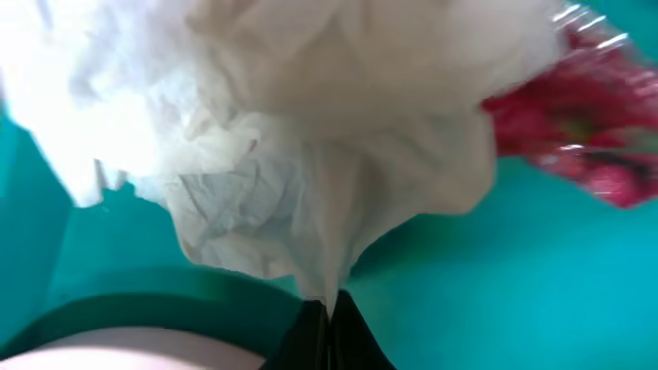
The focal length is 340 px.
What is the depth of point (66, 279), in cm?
11.6
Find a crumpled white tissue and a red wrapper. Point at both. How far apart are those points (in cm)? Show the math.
Crumpled white tissue: at (307, 154), depth ≈ 8.6 cm
Red wrapper: at (581, 134), depth ≈ 7.9 cm
Difference in the image plane ≈ 6.6 cm
Depth difference = 8.6 − 7.9 = 0.7 cm
Straight-line distance = √(difference in the image plane² + depth difference²) = √(6.6² + 0.7²) = 6.6 cm
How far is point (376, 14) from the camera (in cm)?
7.9
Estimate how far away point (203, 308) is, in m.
0.111
